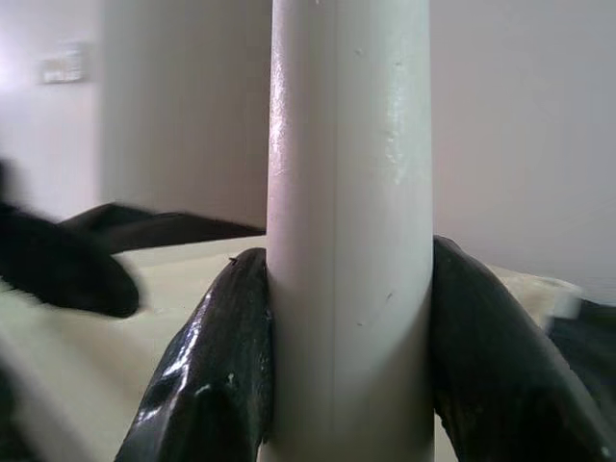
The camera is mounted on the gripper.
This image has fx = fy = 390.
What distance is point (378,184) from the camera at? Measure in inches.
2.7 inches
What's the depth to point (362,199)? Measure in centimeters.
6.8 centimeters
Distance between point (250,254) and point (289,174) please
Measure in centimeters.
1.9 centimeters
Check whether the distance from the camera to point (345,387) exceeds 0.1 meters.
no
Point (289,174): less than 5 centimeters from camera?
no
